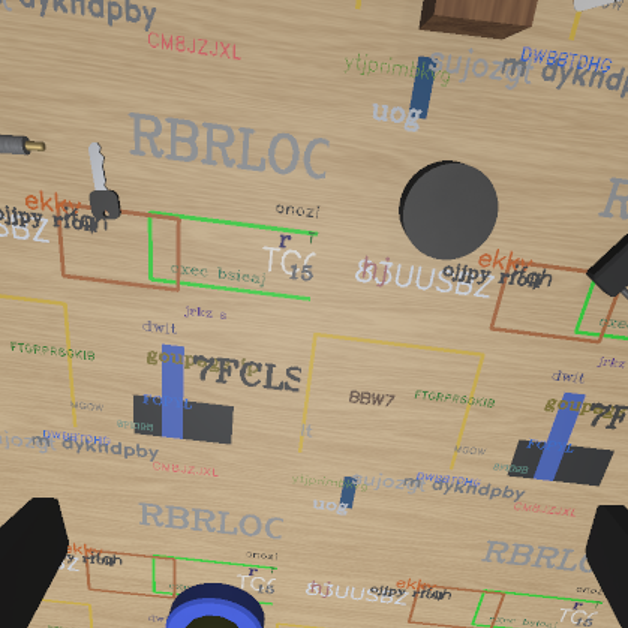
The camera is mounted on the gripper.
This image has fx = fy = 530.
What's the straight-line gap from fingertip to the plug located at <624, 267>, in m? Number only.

0.323

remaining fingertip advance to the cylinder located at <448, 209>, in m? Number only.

0.253

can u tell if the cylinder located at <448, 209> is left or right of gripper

right

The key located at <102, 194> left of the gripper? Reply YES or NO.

YES

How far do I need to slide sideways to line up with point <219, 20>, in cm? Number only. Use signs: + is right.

-6.3

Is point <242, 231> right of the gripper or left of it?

left

